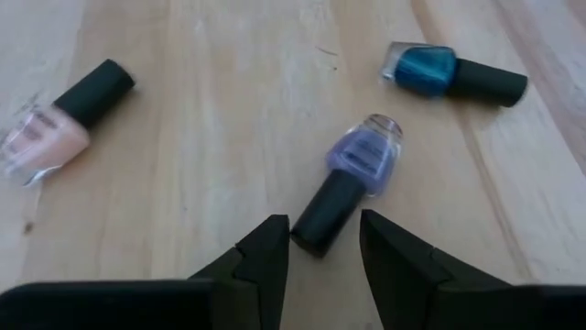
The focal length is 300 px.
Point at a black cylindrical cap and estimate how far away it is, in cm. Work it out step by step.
Position in the image: (322, 220)
Endpoints: (311, 201), (344, 222)
Size in pixels = sqrt((344 - 311)^2 + (222 - 201)^2) = 39 px
True size ≈ 1.5 cm
Depth = focal length * true size / size in pixels = 300 * 1.5 / 39 = 11.5 cm
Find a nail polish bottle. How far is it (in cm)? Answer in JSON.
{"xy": [48, 138], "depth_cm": 11.6}
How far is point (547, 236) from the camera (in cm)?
12.1
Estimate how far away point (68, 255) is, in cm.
11.1
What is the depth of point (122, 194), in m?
0.12
